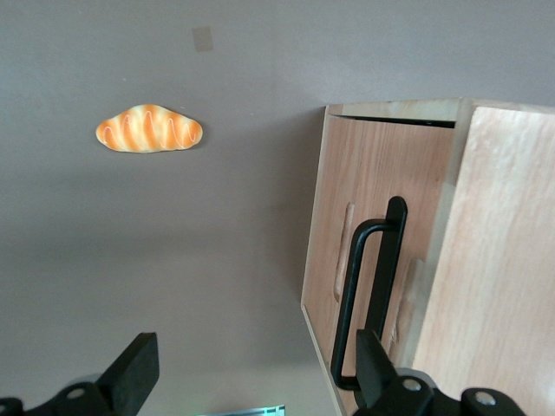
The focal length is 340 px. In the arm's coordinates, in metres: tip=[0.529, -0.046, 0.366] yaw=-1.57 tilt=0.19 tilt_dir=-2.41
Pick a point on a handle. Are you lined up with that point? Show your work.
Handle: pixel (392, 225)
Where the gripper would land: (238, 175)
Error right in the picture ~ 0.119 m
Error up in the picture ~ 0.005 m, ignoring height (the point only appears below the landing spot because of the viewpoint)
Picture right, in the arm's axes = (cos(yaw), sin(yaw)) = (cos(-1.57), sin(-1.57)) = (0.001, -1.000)
Picture up, in the arm's axes = (-sin(yaw), cos(yaw)) = (1.000, 0.001)
Move = error right * picture right + error up * picture up = 0.119 * (0.001, -1.000) + 0.005 * (1.000, 0.001) = (0.005, -0.119) m
New position = tip + move = (0.529, -0.046) + (0.005, -0.119) = (0.534, -0.165) m
Length of the move = sqrt(0.005**2 + (-0.119)**2) = 0.119 m
Lined up (within 0.02 m)? 0.119 >= 0.02, so no
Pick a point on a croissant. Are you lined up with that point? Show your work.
Croissant: pixel (145, 129)
Where the gripper would land: (238, 175)
Error right in the picture ~ -0.118 m
Error up in the picture ~ 0.072 m
Picture right, in the arm's axes = (cos(yaw), sin(yaw)) = (cos(-1.57), sin(-1.57)) = (0.001, -1.000)
Picture up, in the arm's axes = (-sin(yaw), cos(yaw)) = (1.000, 0.001)
Move = error right * picture right + error up * picture up = -0.118 * (0.001, -1.000) + 0.072 * (1.000, 0.001) = (0.072, 0.118) m
New position = tip + move = (0.529, -0.046) + (0.072, 0.118) = (0.601, 0.072) m
Length of the move = sqrt(0.072**2 + 0.118**2) = 0.138 m
Lined up (within 0.02 m)? 0.138 >= 0.02, so no
